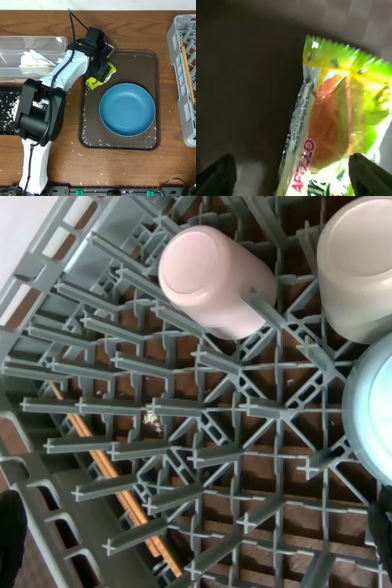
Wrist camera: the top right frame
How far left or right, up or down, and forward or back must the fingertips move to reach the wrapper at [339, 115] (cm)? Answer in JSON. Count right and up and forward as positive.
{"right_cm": 2.4, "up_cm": 2.7, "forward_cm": 0.4}
